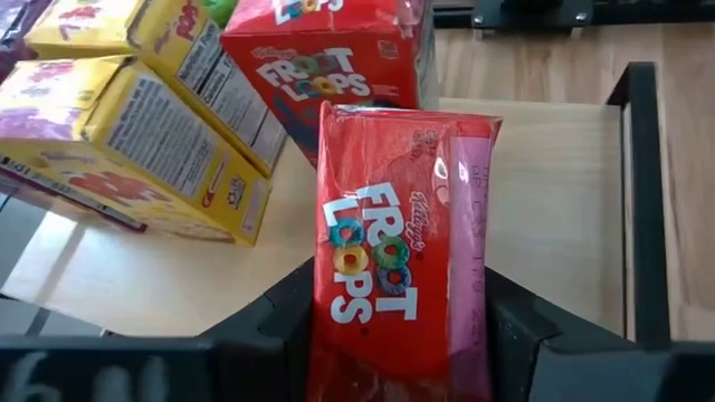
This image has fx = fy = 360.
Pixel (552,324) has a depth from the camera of 63 mm.
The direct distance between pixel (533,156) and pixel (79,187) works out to 252 mm.
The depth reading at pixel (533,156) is 217 mm.
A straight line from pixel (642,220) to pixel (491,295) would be 132 mm long.
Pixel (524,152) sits 219 mm from the camera.
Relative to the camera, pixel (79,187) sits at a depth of 184 mm.
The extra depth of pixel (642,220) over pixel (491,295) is 85 mm.
